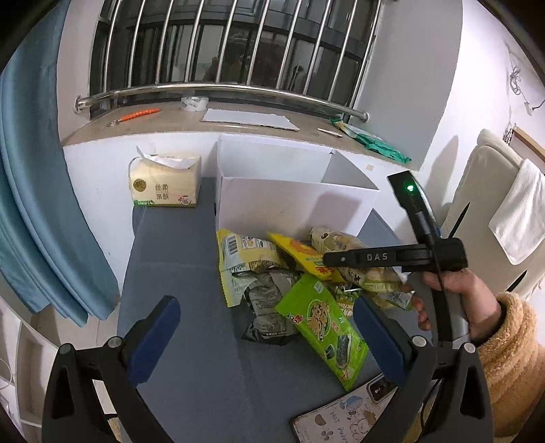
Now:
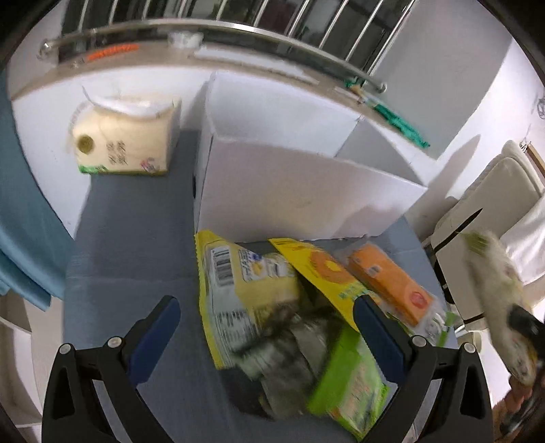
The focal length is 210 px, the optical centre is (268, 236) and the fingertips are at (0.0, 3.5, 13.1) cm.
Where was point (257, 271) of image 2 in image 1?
[250, 244]
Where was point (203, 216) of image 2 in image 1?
[221, 224]
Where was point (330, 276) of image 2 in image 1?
[302, 251]
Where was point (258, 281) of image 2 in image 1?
[250, 248]
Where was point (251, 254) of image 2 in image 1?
[247, 236]
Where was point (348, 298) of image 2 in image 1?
[311, 260]
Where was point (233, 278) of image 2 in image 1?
[237, 248]
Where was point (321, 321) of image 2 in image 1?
[292, 273]
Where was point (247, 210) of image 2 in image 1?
[246, 218]
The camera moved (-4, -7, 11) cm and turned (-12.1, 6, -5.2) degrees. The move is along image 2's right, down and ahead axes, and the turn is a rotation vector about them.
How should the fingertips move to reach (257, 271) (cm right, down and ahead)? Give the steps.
Match in image 1: (250, 244)
Lens distortion: small
Corrected for the turn = (250, 244) rotated by (12.1, -6, 5.2) degrees = (228, 196)
Disparity in y = 196 - 271 = -75 px
Pixels from centre = 196 - 236 = -40 px
Depth = (focal length * move down - pixels from centre * move ahead) / disparity = (210 * (-7) - (-40) * 11) / (-75) = (-1470 - (-440)) / (-75) = -1030 / (-75) = 13.7 cm
Right of the camera = (x - centre x) * depth / focal length = (257 - 268) * 13.7 / 210 = -0.7 cm
Down from the camera = (y - centre y) * depth / focal length = (271 - 236) * 13.7 / 210 = 2.3 cm
From the fingertips = (right, down, depth) - fingertips = (-0.7, 2.3, 13.7) - (0.0, 3.5, 13.1) = (-0.7, -1.2, 0.6) cm
Would closing now pinch that exact spot? maybe
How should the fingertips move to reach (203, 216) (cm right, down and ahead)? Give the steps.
Match in image 1: (221, 224)
Lens distortion: small
Corrected for the turn = (221, 224) rotated by (12.1, -6, 5.2) degrees = (198, 172)
Disparity in y = 172 - 216 = -44 px
Pixels from centre = 172 - 236 = -64 px
Depth = (focal length * move down - pixels from centre * move ahead) / disparity = (210 * (-7) - (-64) * 11) / (-44) = (-1470 - (-704)) / (-44) = -766 / (-44) = 17.4 cm
Right of the camera: about -5.6 cm
Down from the camera: about -1.7 cm
From the fingertips = (right, down, depth) - fingertips = (-5.6, -1.7, 17.4) - (0.0, 3.5, 13.1) = (-5.6, -5.2, 4.3) cm
Would closing now pinch that exact spot? no
